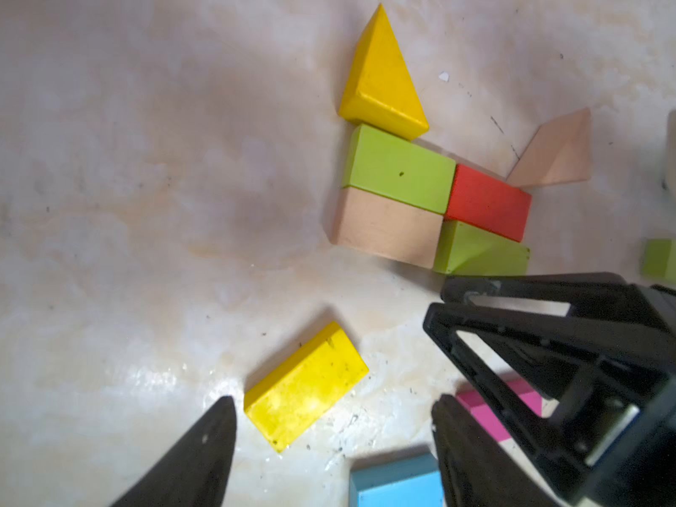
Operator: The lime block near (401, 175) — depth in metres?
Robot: 0.153
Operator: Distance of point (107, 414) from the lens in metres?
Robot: 0.133
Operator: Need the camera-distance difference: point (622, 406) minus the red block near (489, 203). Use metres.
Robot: -0.079
